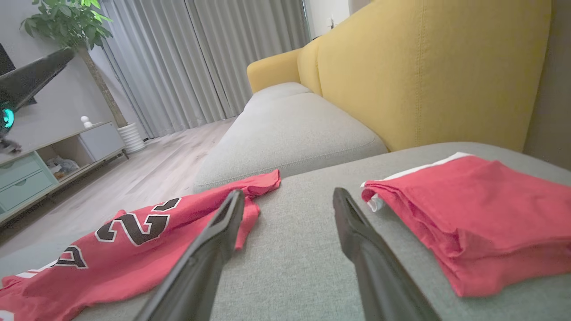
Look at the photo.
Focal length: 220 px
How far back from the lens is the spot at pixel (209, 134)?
Approximately 2782 mm.
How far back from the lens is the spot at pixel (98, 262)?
Approximately 252 mm.
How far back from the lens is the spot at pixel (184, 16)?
Approximately 2942 mm.
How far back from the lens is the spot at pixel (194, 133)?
Approximately 3151 mm.
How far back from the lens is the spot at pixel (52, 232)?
Approximately 1363 mm.
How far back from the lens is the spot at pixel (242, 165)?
Approximately 597 mm.
